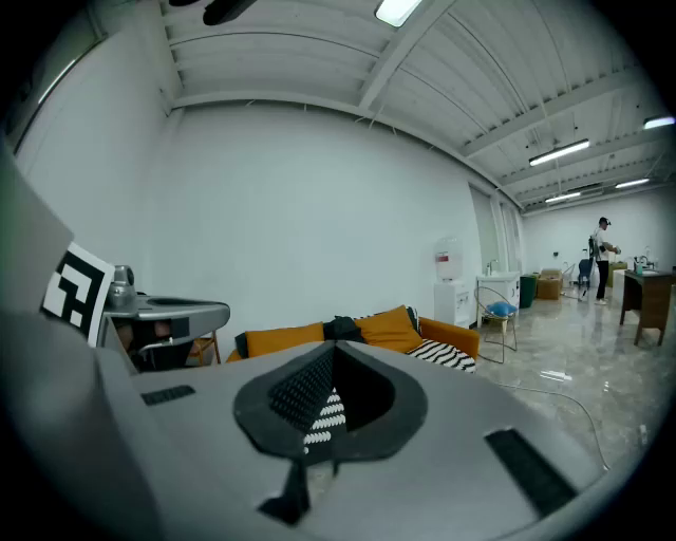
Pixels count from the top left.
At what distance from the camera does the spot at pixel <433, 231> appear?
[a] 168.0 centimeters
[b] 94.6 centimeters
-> [a]
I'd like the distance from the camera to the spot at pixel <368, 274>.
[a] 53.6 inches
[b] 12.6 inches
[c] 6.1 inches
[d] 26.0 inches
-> [a]
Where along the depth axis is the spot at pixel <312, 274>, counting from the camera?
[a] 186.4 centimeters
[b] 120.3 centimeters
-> [b]
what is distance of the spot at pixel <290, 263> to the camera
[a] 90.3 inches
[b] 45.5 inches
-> [b]
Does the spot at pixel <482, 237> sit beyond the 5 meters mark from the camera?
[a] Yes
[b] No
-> [b]
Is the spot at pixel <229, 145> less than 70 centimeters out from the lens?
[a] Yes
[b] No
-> [b]
